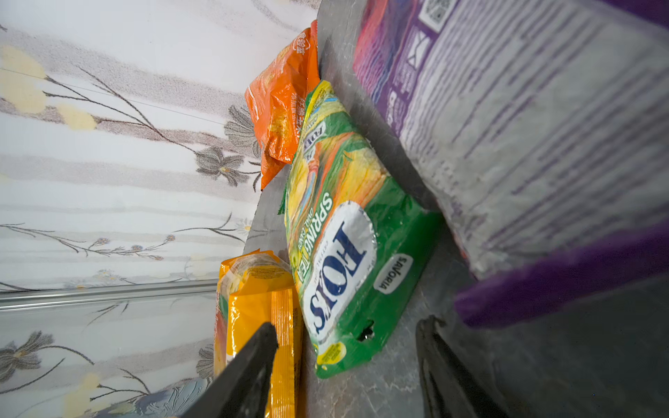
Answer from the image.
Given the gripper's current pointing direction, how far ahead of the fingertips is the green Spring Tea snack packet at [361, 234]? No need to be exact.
3 cm along the approach axis.
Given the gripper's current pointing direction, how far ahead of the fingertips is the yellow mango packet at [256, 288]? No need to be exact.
9 cm along the approach axis.
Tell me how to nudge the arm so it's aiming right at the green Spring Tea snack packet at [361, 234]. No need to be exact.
Roughly 1 cm to the right and 3 cm up.
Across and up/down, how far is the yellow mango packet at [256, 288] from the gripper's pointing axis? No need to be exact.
Aligning the claw with the yellow mango packet at [256, 288] in the gripper frame takes 7 cm to the left and 7 cm down.
